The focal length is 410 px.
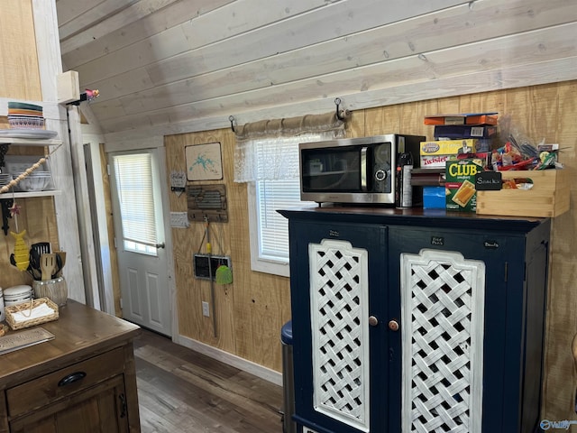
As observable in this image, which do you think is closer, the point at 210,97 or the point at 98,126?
the point at 210,97

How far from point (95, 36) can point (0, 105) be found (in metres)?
1.40

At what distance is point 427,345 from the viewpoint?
168 cm

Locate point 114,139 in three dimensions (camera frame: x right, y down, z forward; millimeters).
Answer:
(-1780, -790, 4191)

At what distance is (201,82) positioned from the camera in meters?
2.96

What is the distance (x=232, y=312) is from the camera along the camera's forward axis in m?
3.47

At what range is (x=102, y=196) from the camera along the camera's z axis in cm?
440

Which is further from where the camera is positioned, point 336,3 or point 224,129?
point 224,129

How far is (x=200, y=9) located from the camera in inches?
95.2

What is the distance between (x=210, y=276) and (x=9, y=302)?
1.79 m

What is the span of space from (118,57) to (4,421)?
102 inches

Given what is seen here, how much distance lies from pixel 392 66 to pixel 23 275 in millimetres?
2168

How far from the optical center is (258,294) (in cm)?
321

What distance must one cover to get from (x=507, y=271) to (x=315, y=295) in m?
0.86

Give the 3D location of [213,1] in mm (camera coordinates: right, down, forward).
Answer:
(-430, -1228, 2334)

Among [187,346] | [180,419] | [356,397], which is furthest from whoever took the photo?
[187,346]

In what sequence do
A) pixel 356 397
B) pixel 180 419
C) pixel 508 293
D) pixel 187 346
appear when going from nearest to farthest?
pixel 508 293 < pixel 356 397 < pixel 180 419 < pixel 187 346

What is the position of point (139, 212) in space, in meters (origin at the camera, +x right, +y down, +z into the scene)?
(-1.53, -0.04, 4.20)

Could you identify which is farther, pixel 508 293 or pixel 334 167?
pixel 334 167

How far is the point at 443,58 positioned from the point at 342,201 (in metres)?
0.86

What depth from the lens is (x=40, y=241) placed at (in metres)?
2.09

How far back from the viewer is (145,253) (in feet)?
13.8

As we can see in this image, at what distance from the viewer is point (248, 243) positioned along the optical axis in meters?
3.22
